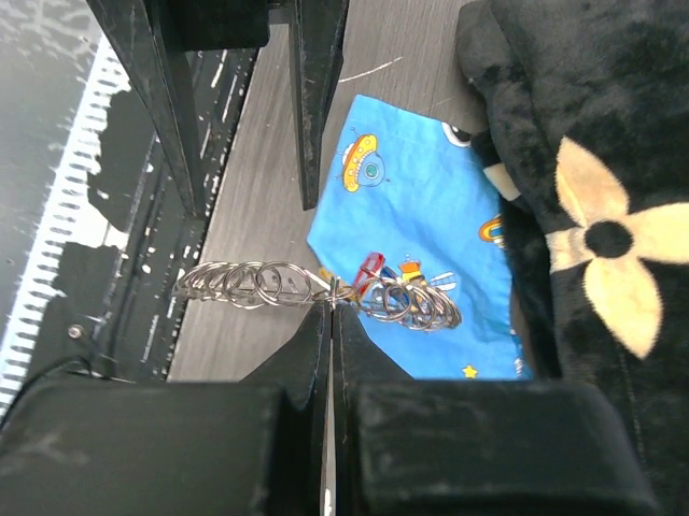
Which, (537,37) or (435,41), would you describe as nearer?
(537,37)

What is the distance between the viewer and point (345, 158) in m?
0.365

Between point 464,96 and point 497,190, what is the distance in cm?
9.6

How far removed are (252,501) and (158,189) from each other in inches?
14.24

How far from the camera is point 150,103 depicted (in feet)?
0.457

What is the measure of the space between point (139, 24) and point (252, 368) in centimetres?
27.8

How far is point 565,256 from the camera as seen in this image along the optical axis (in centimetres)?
30.4

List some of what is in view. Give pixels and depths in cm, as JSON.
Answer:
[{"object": "blue patterned cloth", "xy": [420, 203], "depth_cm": 38.2}]

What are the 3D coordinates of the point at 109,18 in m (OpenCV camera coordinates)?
(-0.068, -0.073, 0.125)

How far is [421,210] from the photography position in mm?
382

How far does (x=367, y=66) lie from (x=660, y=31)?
0.223 meters

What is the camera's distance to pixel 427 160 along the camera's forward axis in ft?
1.262

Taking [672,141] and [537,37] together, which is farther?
[537,37]

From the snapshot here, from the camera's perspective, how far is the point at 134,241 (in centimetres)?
35.0

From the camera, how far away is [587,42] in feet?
0.885

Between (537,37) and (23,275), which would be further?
(23,275)

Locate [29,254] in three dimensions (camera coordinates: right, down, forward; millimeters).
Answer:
(-250, -7, 339)

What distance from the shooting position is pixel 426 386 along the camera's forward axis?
3.5cm
